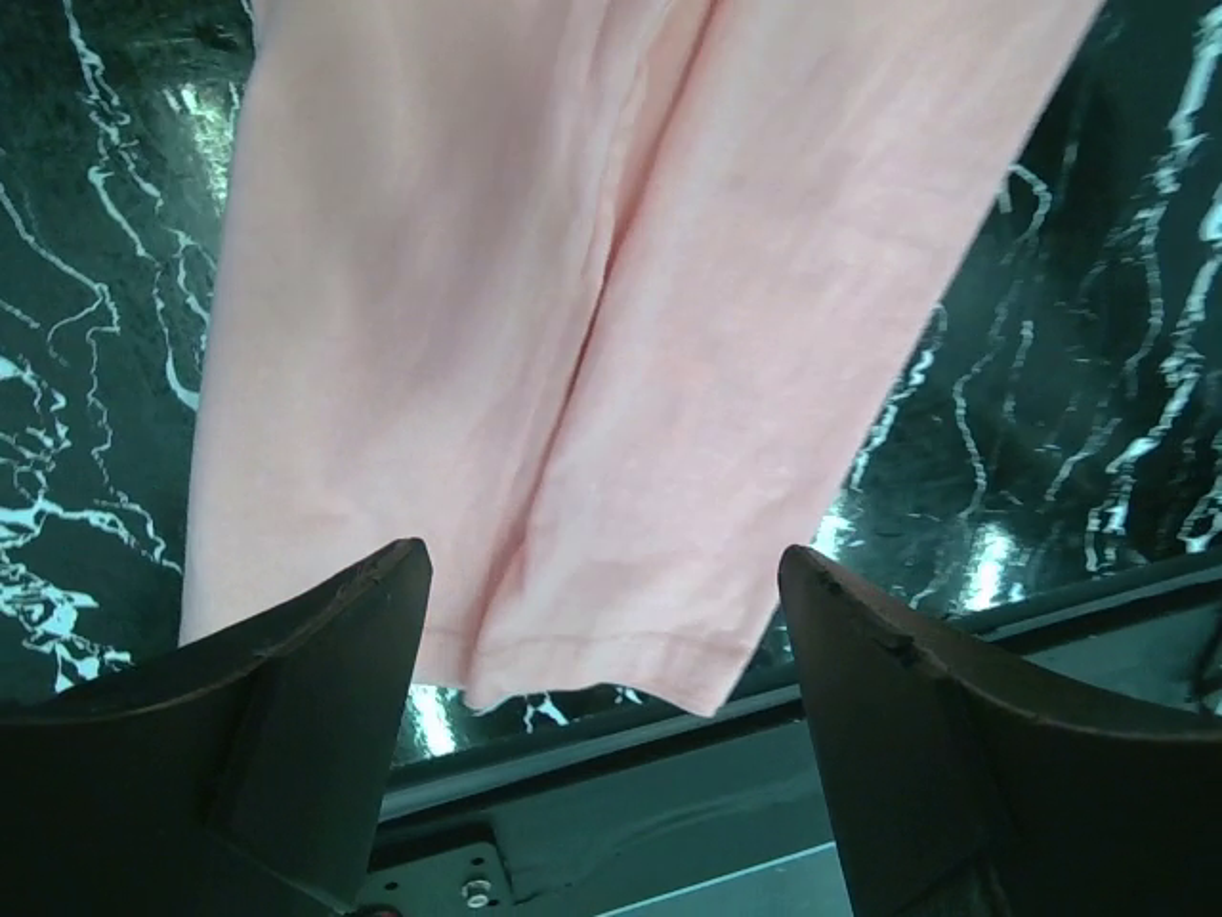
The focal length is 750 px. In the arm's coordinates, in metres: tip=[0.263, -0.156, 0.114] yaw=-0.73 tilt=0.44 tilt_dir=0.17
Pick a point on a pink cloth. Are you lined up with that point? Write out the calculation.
Pink cloth: pixel (583, 276)
Where the gripper would land: (521, 375)
Gap right in the picture ≈ 0.019 m
Gap up in the picture ≈ 0.029 m
Picture right, in the arm's axes = (cos(yaw), sin(yaw)) = (cos(-0.73), sin(-0.73)) = (0.745, -0.667)
Picture up, in the arm's axes = (-sin(yaw), cos(yaw)) = (0.667, 0.745)
Move = gap right × picture right + gap up × picture up = 0.019 × (0.745, -0.667) + 0.029 × (0.667, 0.745) = (0.033, 0.009) m
Goal = tip + move = (0.263, -0.156) + (0.033, 0.009) = (0.296, -0.147) m
Length of the move = √(0.033² + 0.009²) = 0.034 m
Lined up (within 0.02 m)? 0.034 ≥ 0.02, so no
